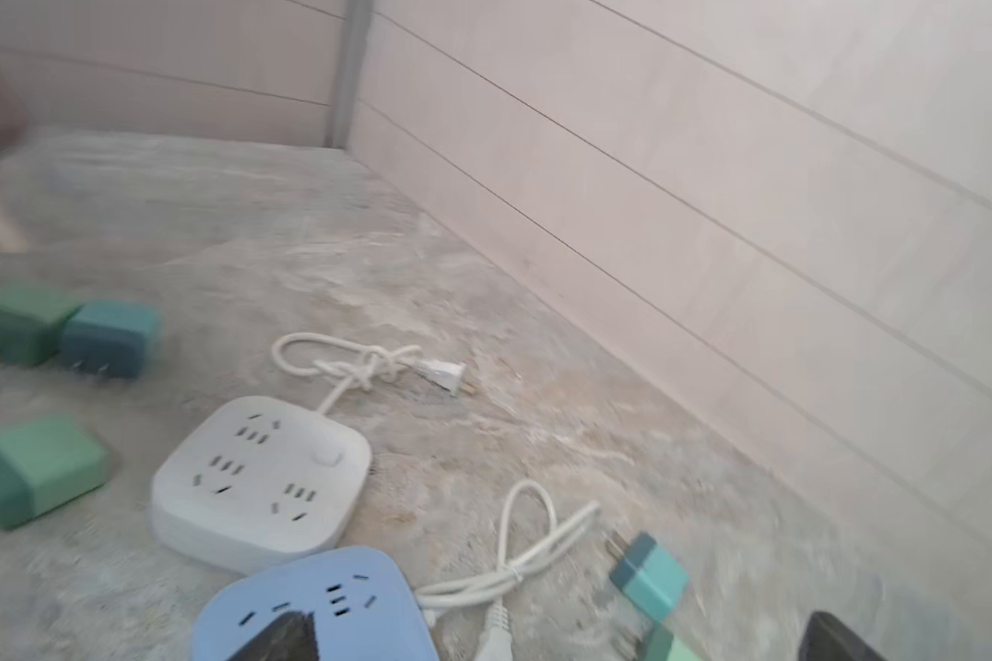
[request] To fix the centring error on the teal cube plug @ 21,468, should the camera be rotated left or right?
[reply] left
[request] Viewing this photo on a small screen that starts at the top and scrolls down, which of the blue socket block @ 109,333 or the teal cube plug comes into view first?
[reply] the blue socket block
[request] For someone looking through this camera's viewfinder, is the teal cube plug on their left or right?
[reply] left
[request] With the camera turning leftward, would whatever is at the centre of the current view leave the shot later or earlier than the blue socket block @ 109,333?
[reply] earlier
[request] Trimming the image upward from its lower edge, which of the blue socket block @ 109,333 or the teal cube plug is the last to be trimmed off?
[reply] the blue socket block
